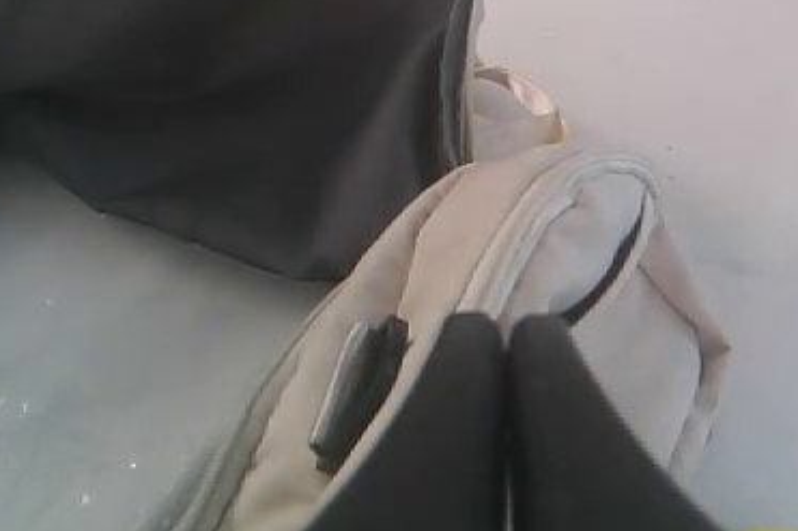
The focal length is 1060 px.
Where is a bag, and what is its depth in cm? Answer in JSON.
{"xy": [198, 31], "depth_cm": 49.6}
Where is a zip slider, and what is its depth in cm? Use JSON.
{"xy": [375, 347], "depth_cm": 31.0}
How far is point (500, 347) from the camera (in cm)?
10.7
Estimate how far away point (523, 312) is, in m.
0.309
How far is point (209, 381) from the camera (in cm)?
44.7
